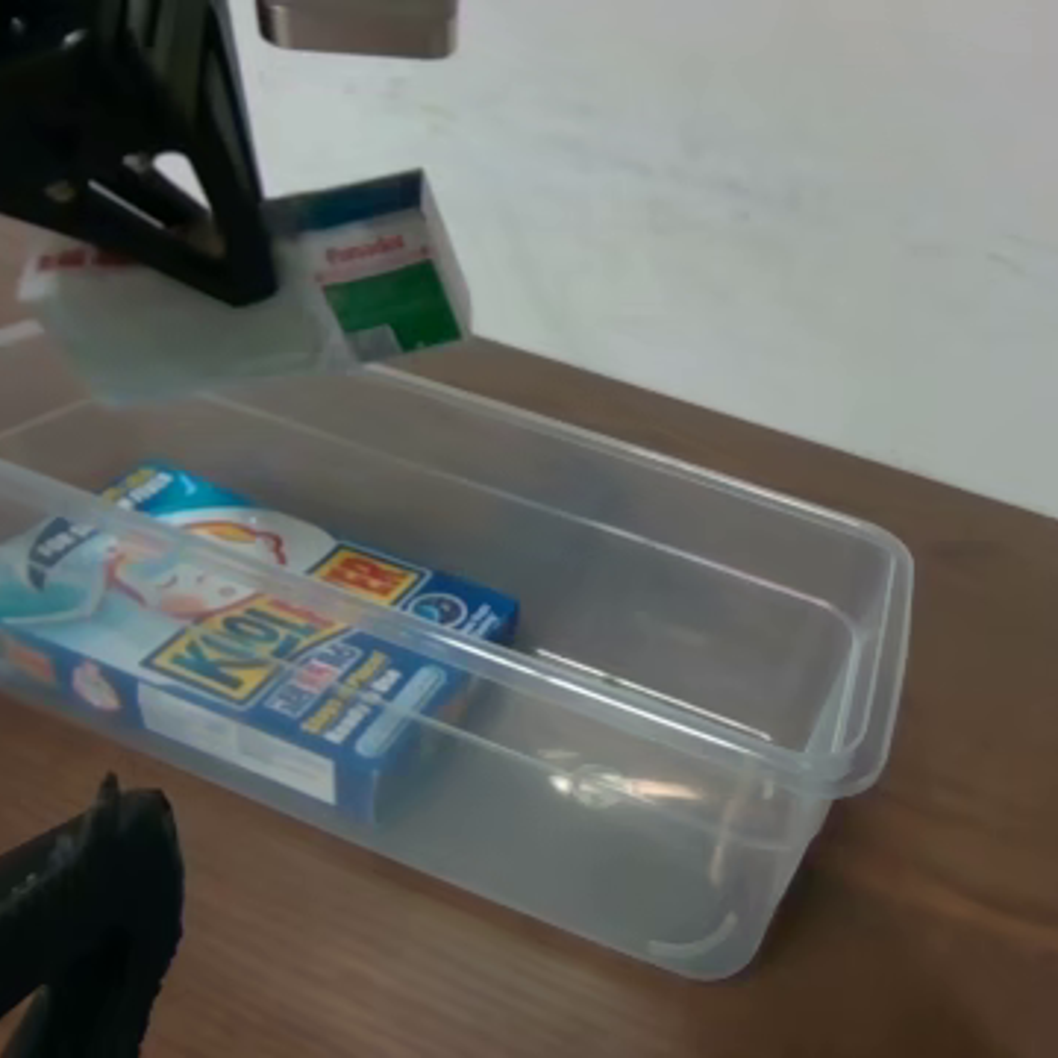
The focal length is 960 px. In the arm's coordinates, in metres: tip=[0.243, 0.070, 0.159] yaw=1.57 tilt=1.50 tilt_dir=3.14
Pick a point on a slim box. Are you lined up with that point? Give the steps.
Slim box: at (389, 271)
Spot straight below the gripper: below the image
Offset right in the image: about -0.075 m
Offset up in the image: about 0.199 m
Image right, in the arm's axes = (cos(yaw), sin(yaw)) = (cos(1.57), sin(1.57)) = (0.001, 1.000)
Image up, in the arm's axes = (-sin(yaw), cos(yaw)) = (-1.000, 0.001)
Move = offset right * image right + offset up * image up = -0.075 * (0.001, 1.000) + 0.199 * (-1.000, 0.001) = (-0.199, -0.075) m
Target = tip + move = (0.243, 0.070) + (-0.199, -0.075) = (0.044, -0.005) m
Length of the move = sqrt((-0.199)^2 + (-0.075)^2) = 0.213 m
Lined up (within 0.02 m)? 0.213 >= 0.02, so no
